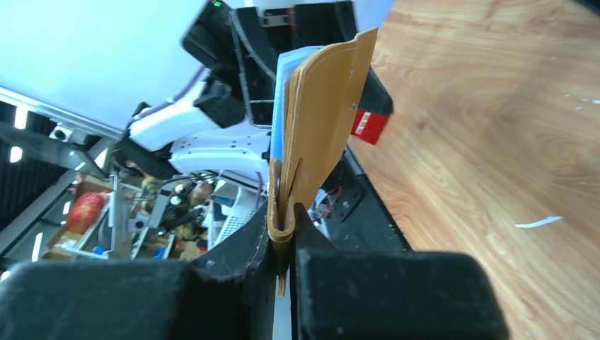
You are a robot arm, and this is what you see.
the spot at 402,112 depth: 0.48 metres
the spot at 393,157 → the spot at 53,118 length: 0.82 metres
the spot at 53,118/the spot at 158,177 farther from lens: the spot at 53,118
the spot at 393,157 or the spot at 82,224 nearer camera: the spot at 393,157
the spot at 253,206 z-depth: 0.94 metres
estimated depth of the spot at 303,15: 0.28 metres
